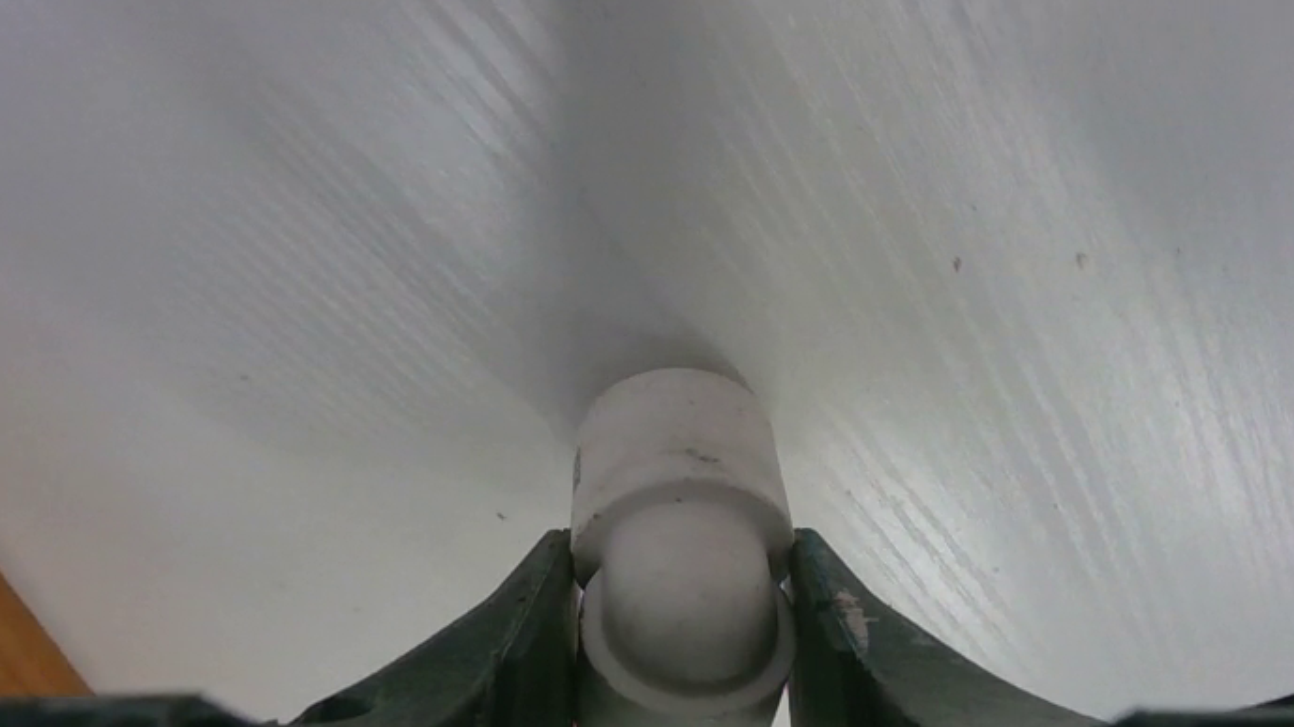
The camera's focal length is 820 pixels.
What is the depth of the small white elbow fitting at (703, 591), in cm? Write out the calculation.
True span ≈ 2.9 cm
Opposite edges: (585, 593), (778, 591)
Span in the image = sqrt((778 - 585)^2 + (593 - 591)^2) = 193 px
Distance from the camera = focal length * true span / span in the image = 820 * 2.9 / 193 = 12.3 cm
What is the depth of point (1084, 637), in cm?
20.0
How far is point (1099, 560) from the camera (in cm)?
18.2
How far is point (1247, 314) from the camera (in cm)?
14.2
